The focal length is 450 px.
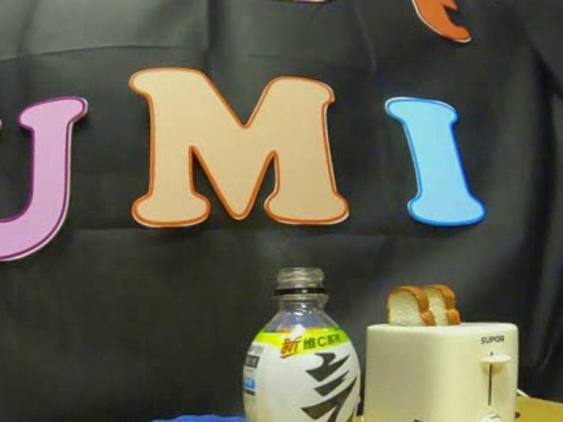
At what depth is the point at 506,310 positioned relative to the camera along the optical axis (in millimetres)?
792

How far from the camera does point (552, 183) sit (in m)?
0.87

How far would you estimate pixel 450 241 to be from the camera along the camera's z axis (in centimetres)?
79.9

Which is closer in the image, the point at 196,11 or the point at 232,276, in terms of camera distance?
the point at 232,276

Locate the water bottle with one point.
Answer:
(304, 421)

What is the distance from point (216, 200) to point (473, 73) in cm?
73.9

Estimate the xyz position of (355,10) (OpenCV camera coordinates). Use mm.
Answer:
(210, -587, 996)

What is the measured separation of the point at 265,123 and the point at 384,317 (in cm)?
42.8

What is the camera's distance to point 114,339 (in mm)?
586

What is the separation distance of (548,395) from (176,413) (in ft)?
2.78

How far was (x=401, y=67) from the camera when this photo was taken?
3.094 feet

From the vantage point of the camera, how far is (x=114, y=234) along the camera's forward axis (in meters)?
0.62

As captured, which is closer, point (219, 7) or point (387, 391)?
point (387, 391)

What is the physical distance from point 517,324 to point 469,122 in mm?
490

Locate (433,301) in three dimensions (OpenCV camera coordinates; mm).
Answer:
(194, 116, 517)

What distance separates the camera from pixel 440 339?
425 mm

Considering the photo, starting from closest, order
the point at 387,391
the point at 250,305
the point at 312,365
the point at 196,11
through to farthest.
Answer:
the point at 312,365 < the point at 387,391 < the point at 250,305 < the point at 196,11

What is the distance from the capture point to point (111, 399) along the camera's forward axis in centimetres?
56.1
